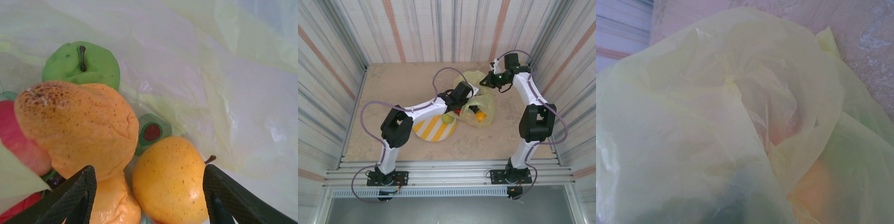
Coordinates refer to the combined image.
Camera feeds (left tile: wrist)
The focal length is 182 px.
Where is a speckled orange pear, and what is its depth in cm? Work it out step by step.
Position in the image: (79, 131)
Edge pixels: (20, 127), (138, 135)
Size in pixels = √((138 − 20)² + (135 − 127)²) = 118 px
Actual size ≈ 7.2 cm
Depth = focal length × actual size ÷ size in pixels = 182 × 7.2 ÷ 118 = 11.1 cm
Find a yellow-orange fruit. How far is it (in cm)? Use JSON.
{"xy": [170, 182], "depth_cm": 14.0}
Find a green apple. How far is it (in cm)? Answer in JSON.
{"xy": [81, 65], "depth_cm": 15.9}
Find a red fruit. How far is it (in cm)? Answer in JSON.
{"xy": [18, 140], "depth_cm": 13.1}
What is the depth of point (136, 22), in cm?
26.3
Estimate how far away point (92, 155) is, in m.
0.112
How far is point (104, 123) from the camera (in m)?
0.114
